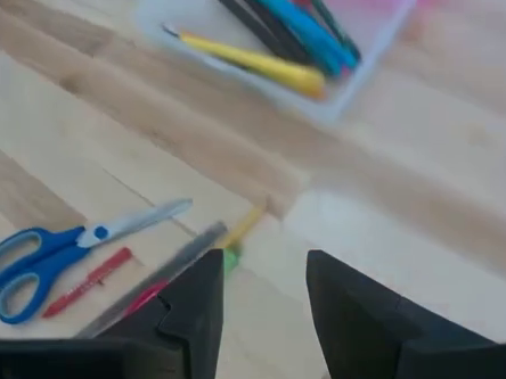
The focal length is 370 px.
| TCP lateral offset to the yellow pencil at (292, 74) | 3.9 centimetres right. |
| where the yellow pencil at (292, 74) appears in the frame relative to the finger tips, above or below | Above. |
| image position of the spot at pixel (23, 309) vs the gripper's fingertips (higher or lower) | Lower. |
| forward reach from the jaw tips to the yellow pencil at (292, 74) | 22.2 centimetres. |
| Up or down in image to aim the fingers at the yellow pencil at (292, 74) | Up. |
